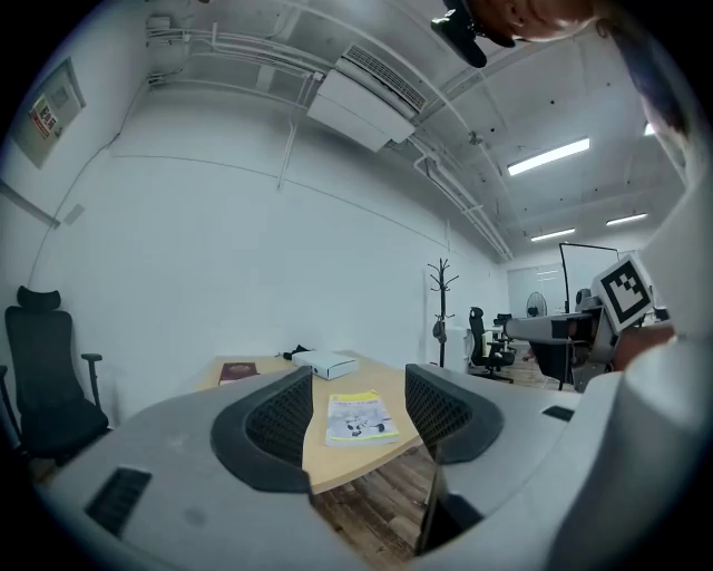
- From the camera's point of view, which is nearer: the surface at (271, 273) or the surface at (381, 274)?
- the surface at (271, 273)
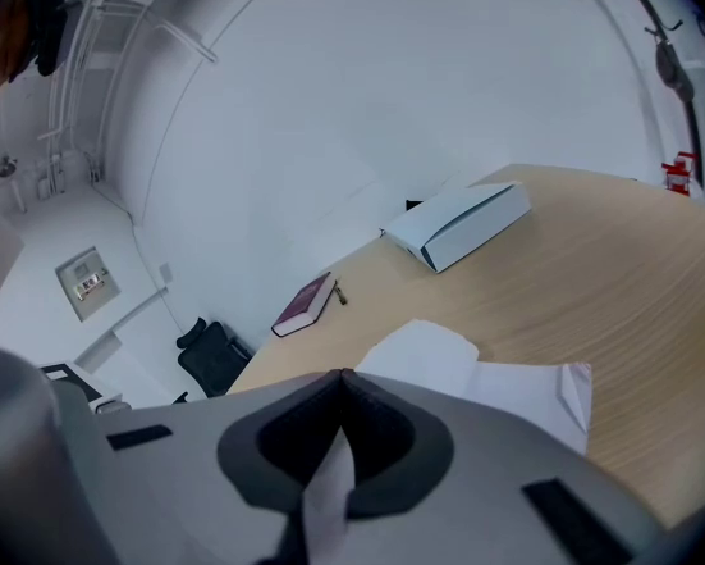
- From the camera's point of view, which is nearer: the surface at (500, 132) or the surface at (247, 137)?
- the surface at (500, 132)
